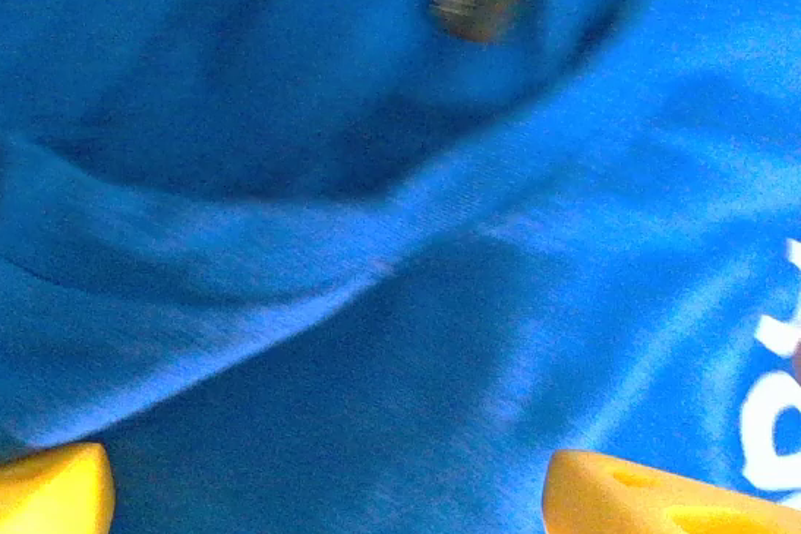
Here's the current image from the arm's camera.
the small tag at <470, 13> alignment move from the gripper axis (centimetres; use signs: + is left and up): -2.8, +6.7
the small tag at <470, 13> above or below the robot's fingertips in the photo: above
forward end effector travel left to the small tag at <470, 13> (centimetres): 5.3
